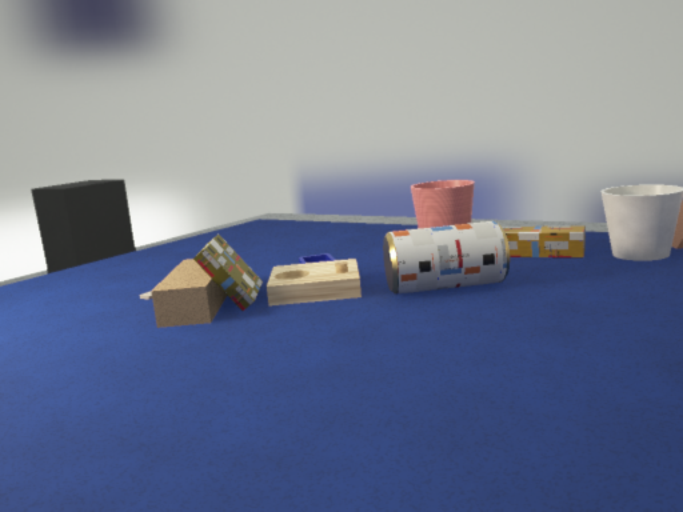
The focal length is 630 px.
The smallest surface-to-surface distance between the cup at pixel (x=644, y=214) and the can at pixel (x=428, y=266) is 0.143 meters.
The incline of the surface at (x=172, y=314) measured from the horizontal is 90°.
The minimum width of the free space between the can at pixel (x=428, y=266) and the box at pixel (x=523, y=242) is 0.080 meters.
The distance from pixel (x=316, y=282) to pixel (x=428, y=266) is 0.119 meters.
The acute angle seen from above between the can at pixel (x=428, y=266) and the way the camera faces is 86°.
